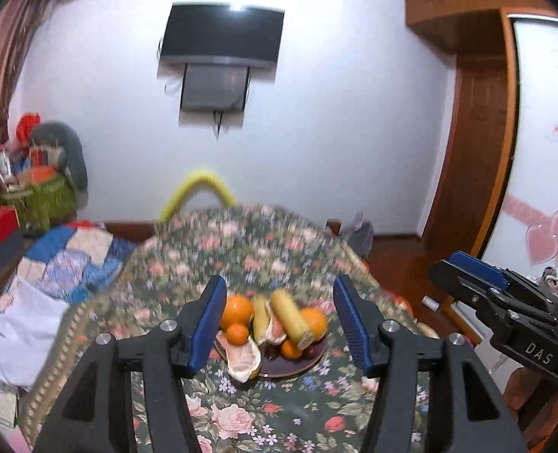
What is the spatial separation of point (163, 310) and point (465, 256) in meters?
0.445

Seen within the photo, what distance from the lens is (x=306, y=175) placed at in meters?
1.657

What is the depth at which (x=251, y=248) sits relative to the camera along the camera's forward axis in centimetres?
65.7

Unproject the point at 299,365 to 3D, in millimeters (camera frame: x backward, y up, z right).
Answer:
(-316, -213, 31)

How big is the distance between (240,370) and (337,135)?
64.12 inches

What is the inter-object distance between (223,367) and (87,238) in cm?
86.5

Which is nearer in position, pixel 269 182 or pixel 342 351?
pixel 342 351

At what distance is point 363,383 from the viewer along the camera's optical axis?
289mm

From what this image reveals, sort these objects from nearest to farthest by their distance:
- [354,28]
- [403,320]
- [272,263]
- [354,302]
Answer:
[354,302] < [403,320] < [272,263] < [354,28]

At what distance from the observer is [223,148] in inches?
56.30

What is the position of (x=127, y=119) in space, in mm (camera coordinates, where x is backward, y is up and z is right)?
(-1164, 677, -974)

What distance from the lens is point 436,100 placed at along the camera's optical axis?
1617 millimetres

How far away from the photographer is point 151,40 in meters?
0.975

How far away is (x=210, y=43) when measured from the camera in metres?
1.046

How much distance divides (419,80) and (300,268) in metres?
2.038

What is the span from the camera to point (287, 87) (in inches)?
53.14

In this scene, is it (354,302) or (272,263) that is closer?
(354,302)

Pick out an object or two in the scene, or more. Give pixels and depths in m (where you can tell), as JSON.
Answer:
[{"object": "floral-covered counter", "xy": [280, 425]}, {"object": "dark round plate", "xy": [317, 354], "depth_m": 0.331}]
